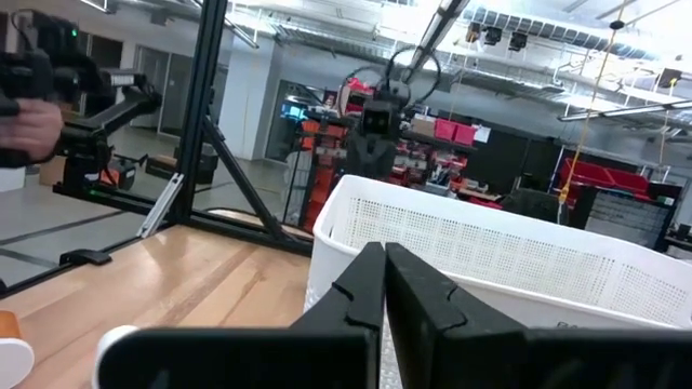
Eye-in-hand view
closer: pixel column 676, row 311 or pixel column 133, row 275 = pixel column 676, row 311
pixel column 489, row 84 z-depth = 4.059 meters
pixel column 244, row 90 camera depth = 4.862 meters
pixel column 300, row 200 z-depth = 2.680 meters
depth at pixel column 95, row 286 = 0.455 meters
pixel column 451, row 305 distance to camera = 0.065 meters
